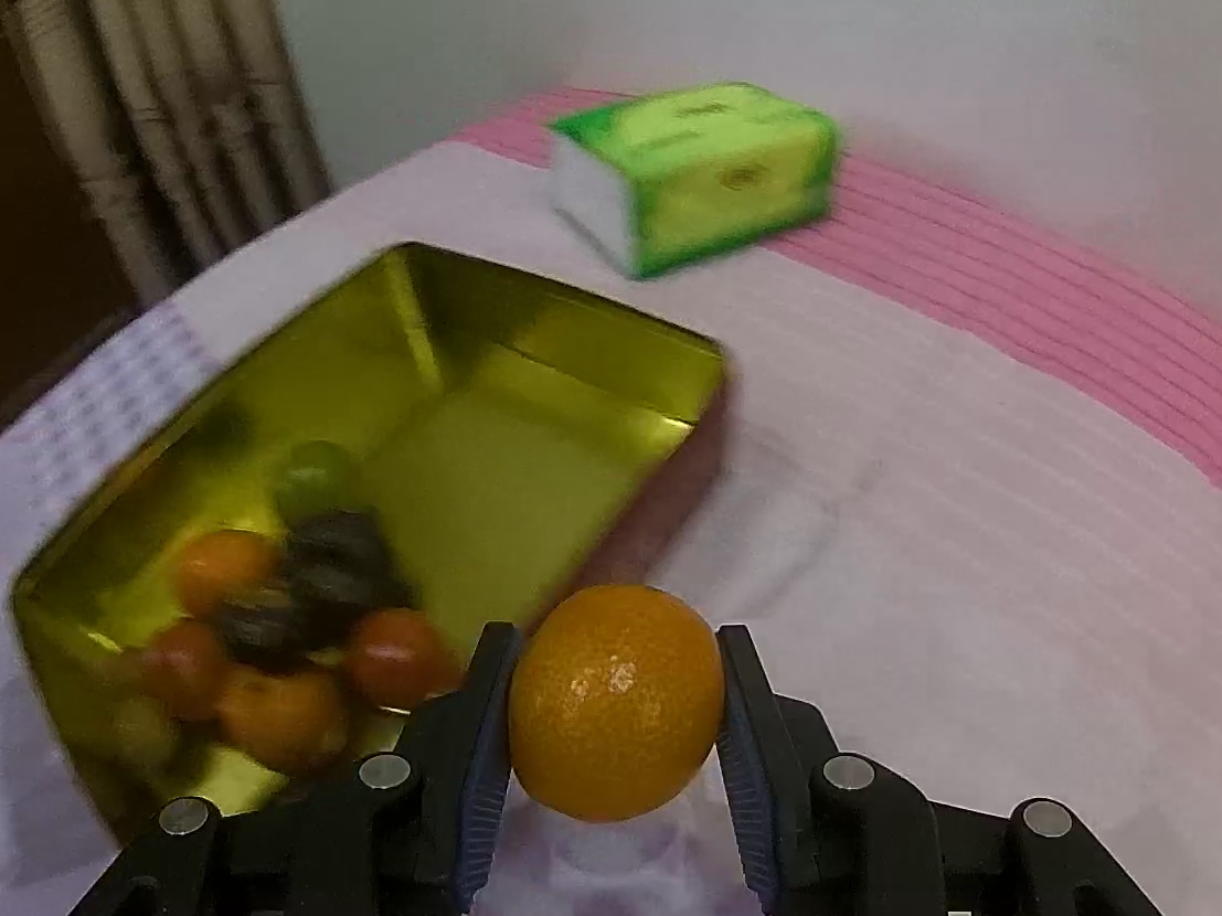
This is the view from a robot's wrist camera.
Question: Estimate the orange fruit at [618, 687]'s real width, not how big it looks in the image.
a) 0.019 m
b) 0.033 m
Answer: b) 0.033 m

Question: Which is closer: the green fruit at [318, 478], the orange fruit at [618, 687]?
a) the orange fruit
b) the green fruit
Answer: a) the orange fruit

